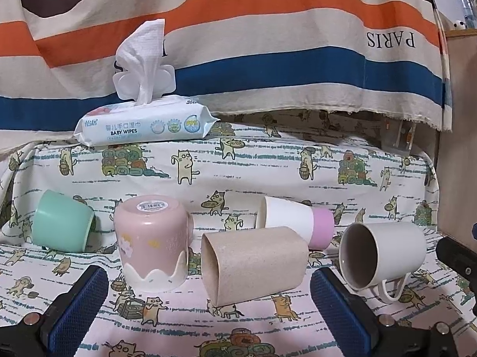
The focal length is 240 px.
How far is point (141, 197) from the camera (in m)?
0.279
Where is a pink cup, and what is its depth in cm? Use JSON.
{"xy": [153, 227], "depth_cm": 23.0}
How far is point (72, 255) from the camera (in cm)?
30.9
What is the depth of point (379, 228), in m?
0.223
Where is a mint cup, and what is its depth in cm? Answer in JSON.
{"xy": [62, 221], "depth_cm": 30.4}
